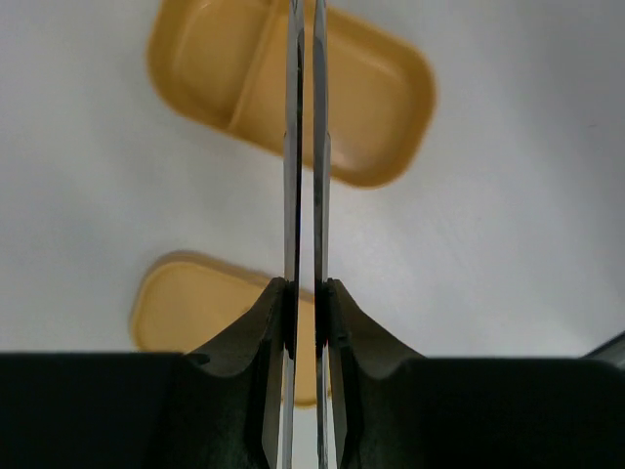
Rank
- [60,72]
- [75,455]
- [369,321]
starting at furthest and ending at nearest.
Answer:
[60,72], [369,321], [75,455]

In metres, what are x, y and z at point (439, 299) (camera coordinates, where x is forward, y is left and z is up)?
(0.330, -0.109, -0.053)

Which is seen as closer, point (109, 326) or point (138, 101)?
point (138, 101)

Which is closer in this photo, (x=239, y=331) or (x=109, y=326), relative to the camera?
(x=239, y=331)

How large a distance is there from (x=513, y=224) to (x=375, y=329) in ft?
0.910

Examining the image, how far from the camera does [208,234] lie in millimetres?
302

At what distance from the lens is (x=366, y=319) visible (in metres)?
0.100

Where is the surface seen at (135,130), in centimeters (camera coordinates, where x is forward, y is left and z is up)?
(28.3, 13.4, 8.0)

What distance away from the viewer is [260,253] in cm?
30.9

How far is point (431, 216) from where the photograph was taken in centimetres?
31.4

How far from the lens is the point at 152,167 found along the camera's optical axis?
28.9 cm

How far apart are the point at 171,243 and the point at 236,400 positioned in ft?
0.900

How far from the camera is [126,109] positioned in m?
0.279

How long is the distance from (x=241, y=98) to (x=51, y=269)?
0.201 meters

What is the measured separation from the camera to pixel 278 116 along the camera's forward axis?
0.941 feet

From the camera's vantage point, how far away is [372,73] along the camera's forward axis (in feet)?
0.936

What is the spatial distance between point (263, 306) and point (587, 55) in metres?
0.341
